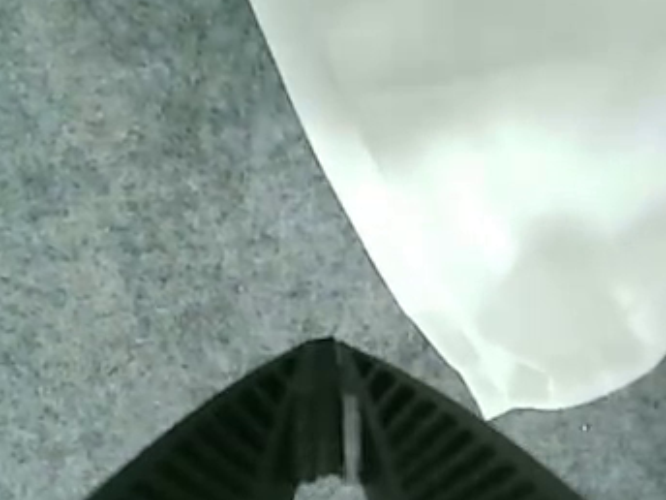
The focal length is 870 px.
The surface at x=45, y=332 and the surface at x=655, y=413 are 12.6cm apart.
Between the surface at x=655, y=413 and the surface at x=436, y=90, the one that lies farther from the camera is the surface at x=655, y=413.
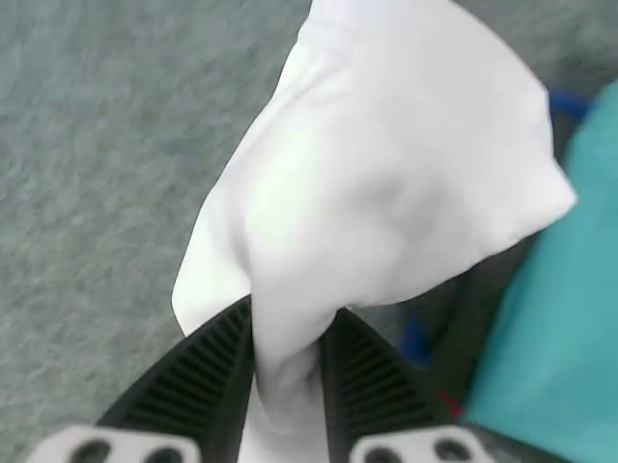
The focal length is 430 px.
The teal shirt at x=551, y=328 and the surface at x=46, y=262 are 29.1cm apart.
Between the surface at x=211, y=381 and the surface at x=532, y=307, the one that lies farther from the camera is the surface at x=532, y=307.
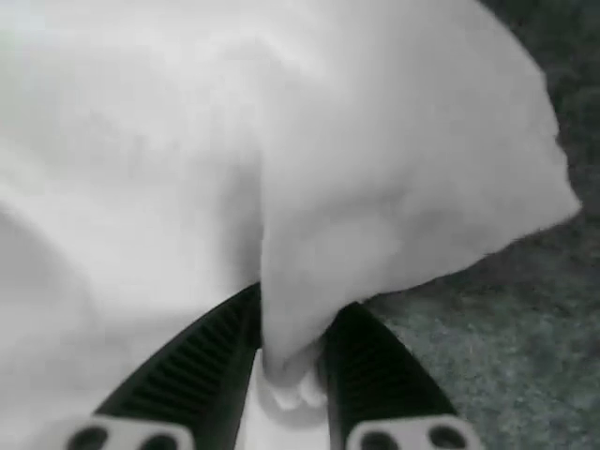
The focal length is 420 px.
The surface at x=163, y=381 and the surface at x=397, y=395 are 4.9cm apart.
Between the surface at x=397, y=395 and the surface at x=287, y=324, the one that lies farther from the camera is the surface at x=287, y=324.
